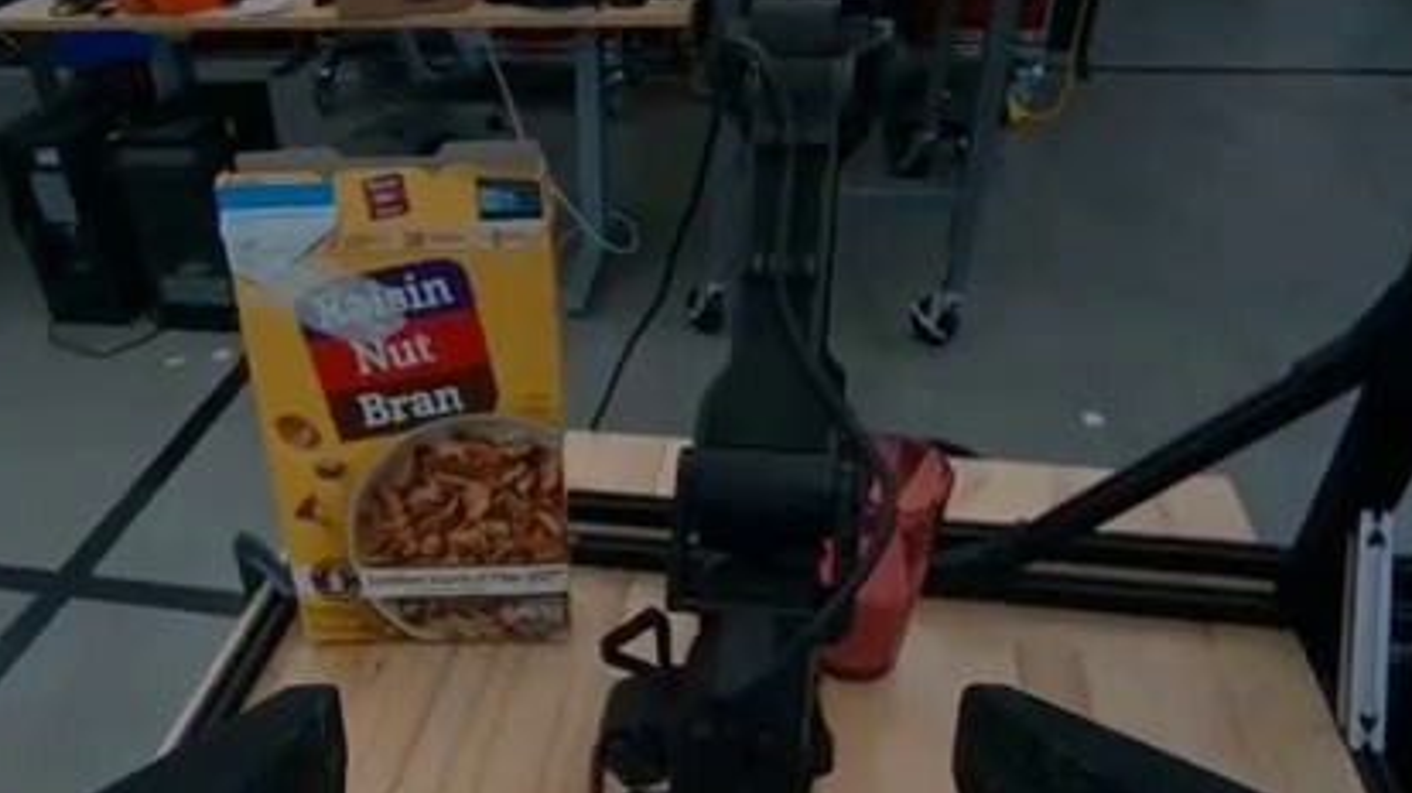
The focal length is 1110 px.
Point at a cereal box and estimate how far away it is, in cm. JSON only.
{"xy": [388, 251], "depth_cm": 66.4}
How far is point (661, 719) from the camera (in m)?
0.556
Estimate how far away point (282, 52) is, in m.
3.890
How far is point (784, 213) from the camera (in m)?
0.501
